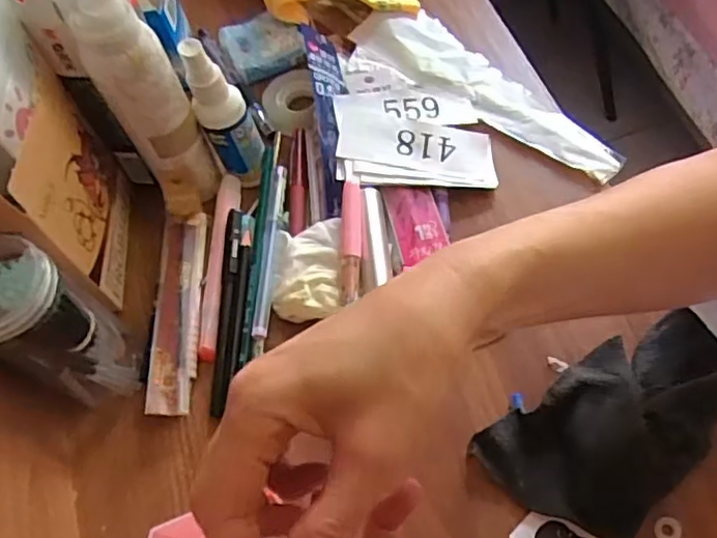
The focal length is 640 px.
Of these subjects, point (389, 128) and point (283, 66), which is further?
point (283, 66)

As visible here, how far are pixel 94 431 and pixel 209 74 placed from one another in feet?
0.791

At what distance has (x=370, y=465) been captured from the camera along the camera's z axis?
215mm

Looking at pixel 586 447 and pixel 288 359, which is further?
pixel 586 447

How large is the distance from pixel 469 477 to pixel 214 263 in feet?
0.735

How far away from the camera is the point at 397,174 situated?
0.462 m

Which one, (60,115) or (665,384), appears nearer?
(665,384)

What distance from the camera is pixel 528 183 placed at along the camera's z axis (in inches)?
18.20

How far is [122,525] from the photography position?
394mm

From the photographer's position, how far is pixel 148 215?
52.7cm

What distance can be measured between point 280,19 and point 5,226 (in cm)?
29.8

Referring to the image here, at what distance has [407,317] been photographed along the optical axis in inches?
8.93

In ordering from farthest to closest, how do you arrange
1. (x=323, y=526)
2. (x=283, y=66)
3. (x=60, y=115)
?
1. (x=283, y=66)
2. (x=60, y=115)
3. (x=323, y=526)

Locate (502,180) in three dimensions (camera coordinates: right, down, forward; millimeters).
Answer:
(106, -64, 464)

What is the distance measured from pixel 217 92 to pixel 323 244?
11.9 centimetres

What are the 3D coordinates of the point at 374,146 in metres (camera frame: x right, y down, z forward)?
(0.013, -0.087, 0.470)

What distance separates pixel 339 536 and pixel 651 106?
1.522 meters

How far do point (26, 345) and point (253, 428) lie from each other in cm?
22.2

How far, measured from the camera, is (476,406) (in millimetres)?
384

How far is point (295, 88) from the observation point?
54.8cm

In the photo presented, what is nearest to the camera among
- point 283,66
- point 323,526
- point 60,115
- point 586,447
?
point 323,526

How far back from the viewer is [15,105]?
14.95 inches

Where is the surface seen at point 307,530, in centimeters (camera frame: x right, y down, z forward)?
(-1.7, 8.8, 21.4)
